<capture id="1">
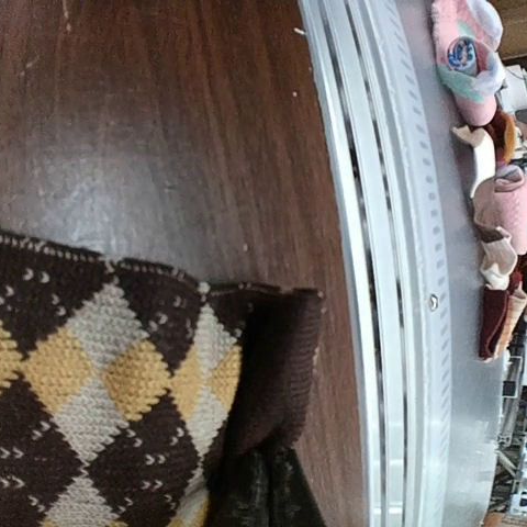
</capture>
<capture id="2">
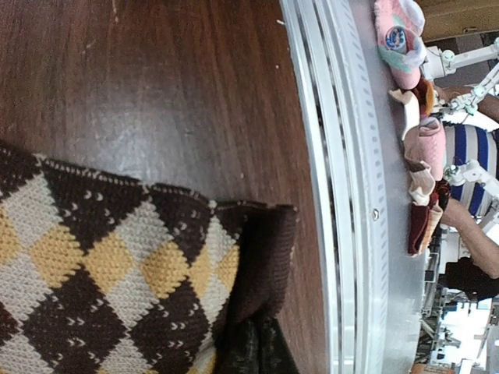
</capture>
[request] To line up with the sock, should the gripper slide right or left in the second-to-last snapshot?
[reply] right
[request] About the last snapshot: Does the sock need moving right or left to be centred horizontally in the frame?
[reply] left
